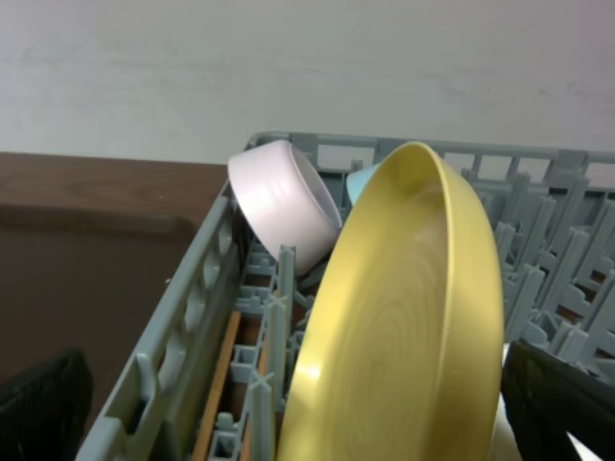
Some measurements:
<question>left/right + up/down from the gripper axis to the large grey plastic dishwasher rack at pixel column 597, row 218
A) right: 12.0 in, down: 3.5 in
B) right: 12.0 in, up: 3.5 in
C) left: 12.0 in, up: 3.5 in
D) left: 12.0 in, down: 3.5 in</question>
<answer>A) right: 12.0 in, down: 3.5 in</answer>
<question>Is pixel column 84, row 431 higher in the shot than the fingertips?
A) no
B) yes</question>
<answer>A) no</answer>
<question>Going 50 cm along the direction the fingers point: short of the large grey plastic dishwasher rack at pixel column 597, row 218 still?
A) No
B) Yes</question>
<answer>A) No</answer>
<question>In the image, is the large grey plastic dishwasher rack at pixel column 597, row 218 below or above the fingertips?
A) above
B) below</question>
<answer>A) above</answer>
